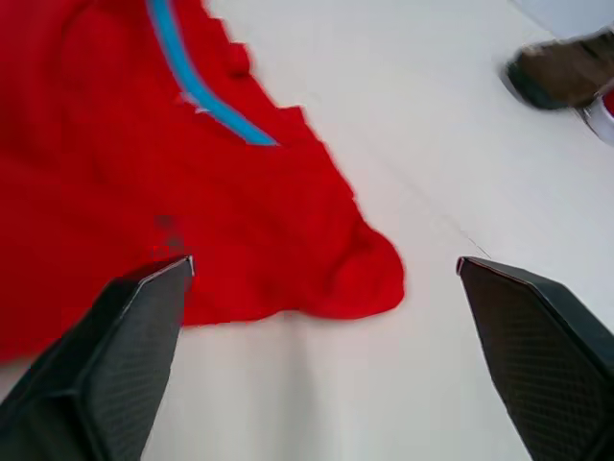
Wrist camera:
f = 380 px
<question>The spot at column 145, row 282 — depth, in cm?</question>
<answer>About 7.2 cm.</answer>
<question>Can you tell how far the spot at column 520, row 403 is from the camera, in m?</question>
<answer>About 0.074 m.</answer>
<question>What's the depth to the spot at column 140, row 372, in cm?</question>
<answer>About 6.8 cm.</answer>
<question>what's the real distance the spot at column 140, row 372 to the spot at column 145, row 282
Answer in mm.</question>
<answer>About 16 mm.</answer>
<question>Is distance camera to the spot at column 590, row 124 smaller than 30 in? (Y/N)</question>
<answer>Y.</answer>
